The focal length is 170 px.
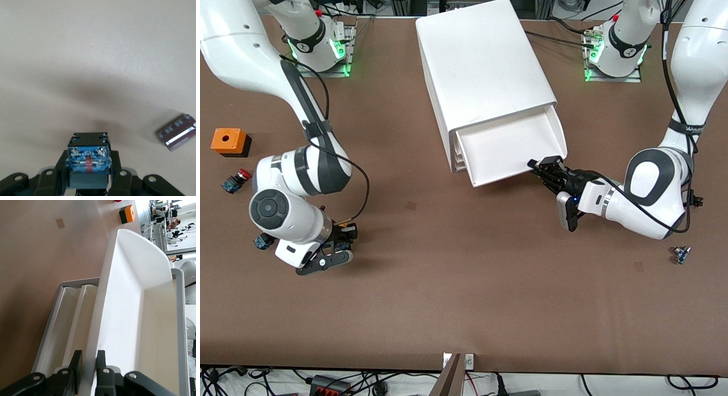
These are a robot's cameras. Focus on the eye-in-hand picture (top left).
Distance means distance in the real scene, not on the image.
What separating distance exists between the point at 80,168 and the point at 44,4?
21.5cm

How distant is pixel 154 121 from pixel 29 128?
18.9cm

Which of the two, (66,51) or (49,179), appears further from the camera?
(66,51)

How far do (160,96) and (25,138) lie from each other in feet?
0.703

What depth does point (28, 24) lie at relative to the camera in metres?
0.232

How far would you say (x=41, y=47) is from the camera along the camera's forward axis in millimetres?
236

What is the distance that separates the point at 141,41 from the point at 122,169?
0.566 feet

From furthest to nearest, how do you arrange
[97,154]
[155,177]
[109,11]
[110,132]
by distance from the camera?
[110,132] > [109,11] > [97,154] > [155,177]

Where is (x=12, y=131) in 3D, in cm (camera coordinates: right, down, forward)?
(-13.3, 5.2, 25.8)

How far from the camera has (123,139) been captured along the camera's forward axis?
0.248 m

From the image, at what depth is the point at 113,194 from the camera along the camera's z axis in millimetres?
89

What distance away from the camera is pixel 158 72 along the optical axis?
0.230 metres

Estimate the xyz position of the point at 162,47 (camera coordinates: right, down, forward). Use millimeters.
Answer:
(88, -69, 225)

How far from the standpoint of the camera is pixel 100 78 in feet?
0.777

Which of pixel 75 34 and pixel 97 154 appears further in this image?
pixel 75 34

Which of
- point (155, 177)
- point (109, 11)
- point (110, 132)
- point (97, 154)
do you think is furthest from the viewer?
point (110, 132)

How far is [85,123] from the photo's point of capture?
248 mm

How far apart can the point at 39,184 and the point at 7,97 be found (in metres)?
0.183

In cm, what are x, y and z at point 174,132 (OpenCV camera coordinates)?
(10.4, 4.6, 21.9)

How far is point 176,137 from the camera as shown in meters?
0.217

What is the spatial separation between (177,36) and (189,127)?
12.4 centimetres

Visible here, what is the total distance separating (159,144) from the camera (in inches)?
9.67
